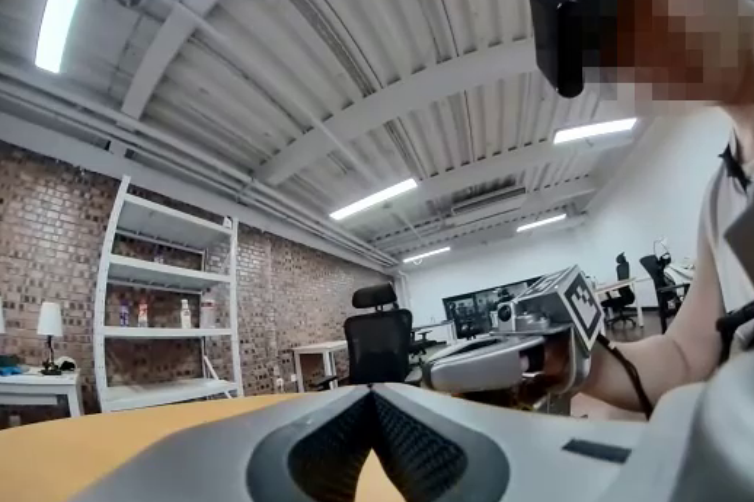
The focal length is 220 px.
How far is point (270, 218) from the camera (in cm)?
297.1
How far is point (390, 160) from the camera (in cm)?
273.8
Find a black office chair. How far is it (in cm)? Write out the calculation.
Position in the image: (379, 333)
Edge pixels: (345, 334), (411, 331)
Span in pixels = sqrt((411 - 345)**2 + (334 - 331)**2) = 66 px
Actual span ~ 48.1 cm
Depth = focal length * actual span / span in pixels = 220 * 48.1 / 66 = 160.3 cm
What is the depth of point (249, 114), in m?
1.683
